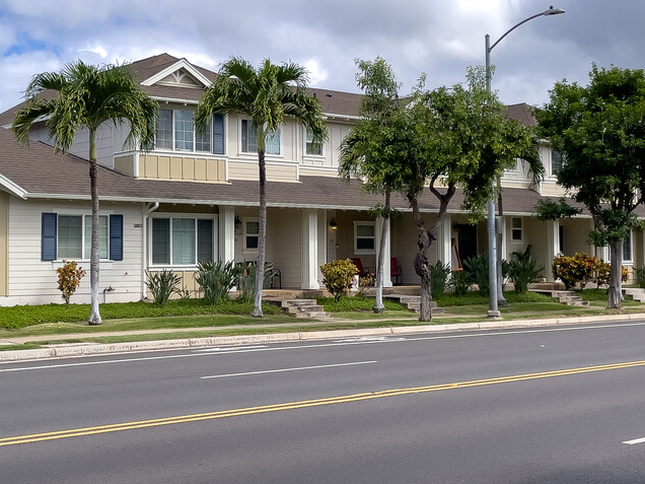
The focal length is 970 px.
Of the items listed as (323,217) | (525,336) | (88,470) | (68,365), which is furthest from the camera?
(323,217)

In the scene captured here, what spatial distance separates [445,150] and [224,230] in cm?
784

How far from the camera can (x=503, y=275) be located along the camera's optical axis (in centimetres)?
3716

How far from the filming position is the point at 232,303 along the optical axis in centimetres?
2840

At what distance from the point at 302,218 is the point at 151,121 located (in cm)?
900

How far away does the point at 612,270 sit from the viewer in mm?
35238

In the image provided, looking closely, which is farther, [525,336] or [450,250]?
[450,250]

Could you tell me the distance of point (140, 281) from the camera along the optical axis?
1126 inches

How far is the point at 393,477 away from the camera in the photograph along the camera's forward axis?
26.8 ft

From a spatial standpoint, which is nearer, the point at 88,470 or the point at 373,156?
the point at 88,470

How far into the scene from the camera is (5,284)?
25785 mm

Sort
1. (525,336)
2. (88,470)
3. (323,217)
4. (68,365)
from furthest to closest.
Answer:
(323,217)
(525,336)
(68,365)
(88,470)

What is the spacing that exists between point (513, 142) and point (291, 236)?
29.3 feet

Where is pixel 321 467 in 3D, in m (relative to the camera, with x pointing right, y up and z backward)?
(-0.01, -1.94, -8.50)

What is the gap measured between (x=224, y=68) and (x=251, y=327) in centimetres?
662

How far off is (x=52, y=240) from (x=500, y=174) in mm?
12651

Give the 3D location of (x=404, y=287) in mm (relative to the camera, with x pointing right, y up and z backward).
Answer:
(2883, -1609, -34938)

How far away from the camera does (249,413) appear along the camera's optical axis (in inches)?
446

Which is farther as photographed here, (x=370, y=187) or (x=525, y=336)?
(x=370, y=187)

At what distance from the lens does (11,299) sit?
84.9ft

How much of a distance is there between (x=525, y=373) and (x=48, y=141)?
22.0 m

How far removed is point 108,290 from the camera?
27.7 meters

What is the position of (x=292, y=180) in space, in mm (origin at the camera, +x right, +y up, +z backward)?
(-1016, 2102, -32922)
